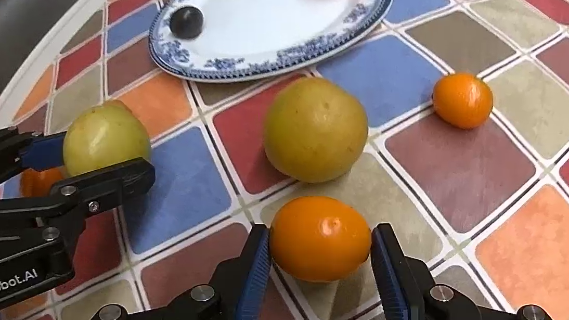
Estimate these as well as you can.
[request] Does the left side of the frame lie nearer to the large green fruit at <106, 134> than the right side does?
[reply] yes
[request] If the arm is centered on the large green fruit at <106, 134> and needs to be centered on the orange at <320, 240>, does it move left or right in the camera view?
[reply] right
